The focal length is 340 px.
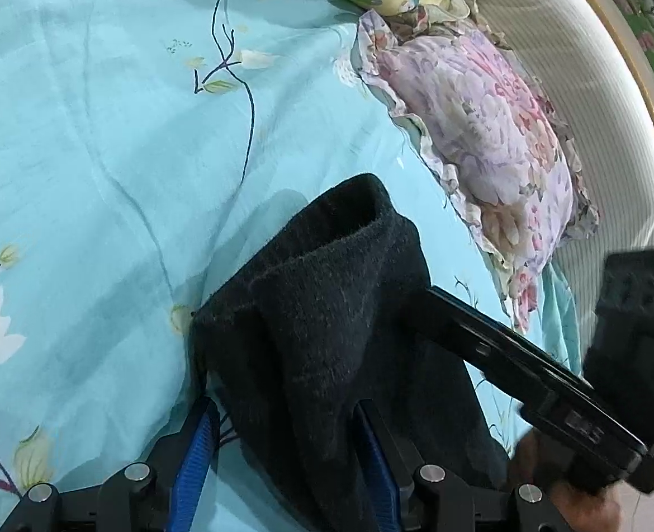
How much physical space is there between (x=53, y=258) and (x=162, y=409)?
0.055 meters

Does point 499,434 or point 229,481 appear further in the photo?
point 499,434

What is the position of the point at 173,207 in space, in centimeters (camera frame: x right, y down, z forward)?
(-4.7, -1.9, 9.9)

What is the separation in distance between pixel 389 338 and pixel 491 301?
0.961 ft

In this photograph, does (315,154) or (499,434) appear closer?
(315,154)

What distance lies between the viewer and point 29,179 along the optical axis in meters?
0.074

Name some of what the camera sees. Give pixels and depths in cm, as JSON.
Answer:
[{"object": "bedsheet", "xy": [41, 137], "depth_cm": 7.8}, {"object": "folded pants", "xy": [337, 344], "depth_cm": 9.9}]

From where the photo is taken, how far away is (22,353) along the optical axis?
0.061 m

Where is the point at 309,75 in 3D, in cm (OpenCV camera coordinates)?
(-0.8, -13.2, 21.1)

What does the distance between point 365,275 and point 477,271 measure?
11.61 inches

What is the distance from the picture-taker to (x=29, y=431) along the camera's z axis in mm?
55

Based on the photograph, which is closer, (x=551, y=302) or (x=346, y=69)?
(x=346, y=69)

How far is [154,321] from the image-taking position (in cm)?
8.7

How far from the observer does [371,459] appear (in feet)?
0.283

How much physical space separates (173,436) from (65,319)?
4.4 centimetres

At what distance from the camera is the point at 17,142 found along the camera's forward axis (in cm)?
7.1

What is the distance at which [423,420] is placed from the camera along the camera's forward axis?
0.153 meters

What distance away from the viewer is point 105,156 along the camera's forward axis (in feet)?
0.320
